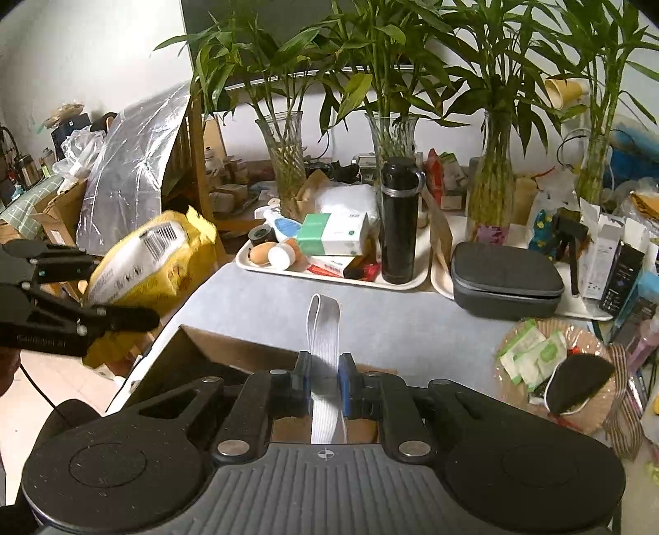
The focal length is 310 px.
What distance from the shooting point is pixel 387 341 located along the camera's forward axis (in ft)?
1.63

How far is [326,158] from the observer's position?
118.0cm

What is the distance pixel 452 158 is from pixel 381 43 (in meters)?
0.55

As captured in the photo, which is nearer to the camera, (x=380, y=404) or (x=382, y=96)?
(x=380, y=404)

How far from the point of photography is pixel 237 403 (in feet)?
0.24

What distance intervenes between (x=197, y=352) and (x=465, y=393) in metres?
0.35

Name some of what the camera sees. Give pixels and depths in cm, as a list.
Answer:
- white strap (324,342): 12.7 cm

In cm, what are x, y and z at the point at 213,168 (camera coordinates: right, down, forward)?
(-50.6, -52.5, 124.6)

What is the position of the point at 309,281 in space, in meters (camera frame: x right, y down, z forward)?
(-0.035, -0.010, 0.635)

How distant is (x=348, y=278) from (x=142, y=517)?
587 millimetres

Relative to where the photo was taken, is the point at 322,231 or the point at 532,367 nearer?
the point at 532,367

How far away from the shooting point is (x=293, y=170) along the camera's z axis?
27.85 inches

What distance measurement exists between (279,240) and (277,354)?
0.45 meters

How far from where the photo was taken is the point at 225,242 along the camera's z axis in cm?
111.7

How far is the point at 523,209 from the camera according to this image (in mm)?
696

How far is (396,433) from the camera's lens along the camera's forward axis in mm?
61

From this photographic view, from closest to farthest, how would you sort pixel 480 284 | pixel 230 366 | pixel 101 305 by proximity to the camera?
pixel 101 305
pixel 230 366
pixel 480 284

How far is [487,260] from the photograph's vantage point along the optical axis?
0.50 m
